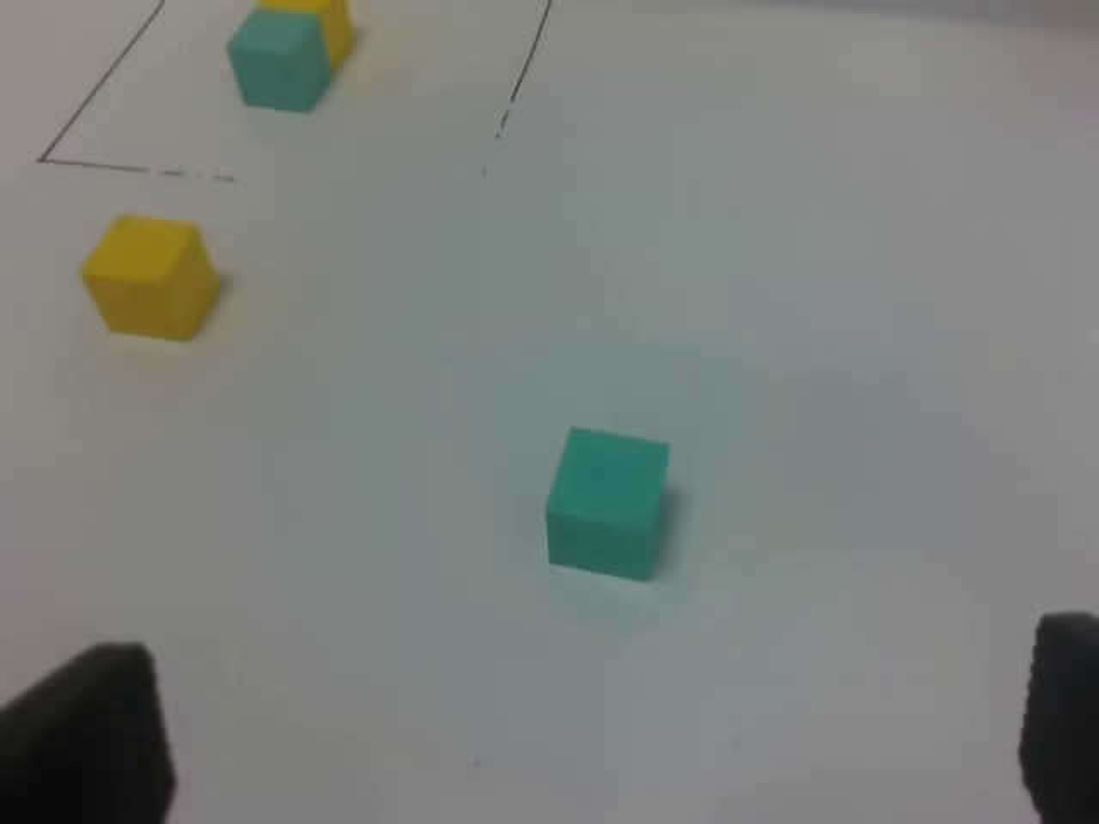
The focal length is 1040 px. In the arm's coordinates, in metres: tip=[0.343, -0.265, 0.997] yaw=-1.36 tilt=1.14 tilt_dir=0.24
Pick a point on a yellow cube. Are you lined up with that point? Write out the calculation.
Yellow cube: pixel (150, 278)
Where the gripper would land if it went straight down: below the image
Error right in the image: about -0.185 m
Error up in the image: about 0.314 m
Image right, in the arm's axes = (cos(yaw), sin(yaw)) = (cos(-1.36), sin(-1.36)) = (0.209, -0.978)
Image up, in the arm's axes = (-sin(yaw), cos(yaw)) = (0.978, 0.209)
Move = error right * image right + error up * image up = -0.185 * (0.209, -0.978) + 0.314 * (0.978, 0.209) = (0.268, 0.247) m
New position = tip + move = (0.343, -0.265) + (0.268, 0.247) = (0.611, -0.018) m
Length of the move = sqrt(0.268^2 + 0.247^2) = 0.364 m
Lined up (within 0.02 m)? 0.364 >= 0.02, so no
